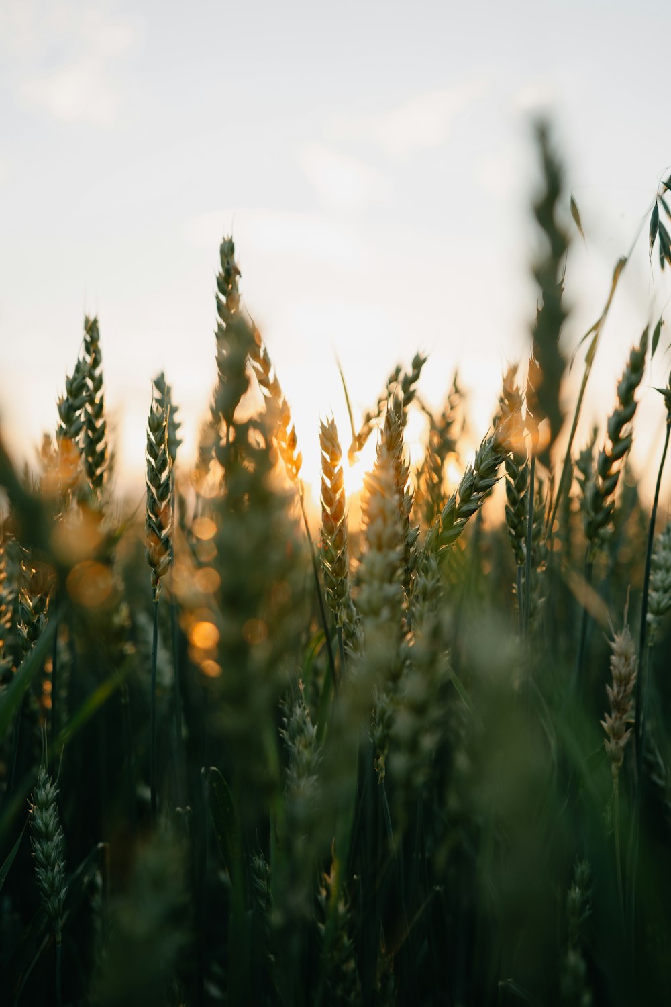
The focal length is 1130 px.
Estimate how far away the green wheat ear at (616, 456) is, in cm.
48.4
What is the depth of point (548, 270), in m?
0.527
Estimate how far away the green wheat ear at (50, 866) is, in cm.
44.5
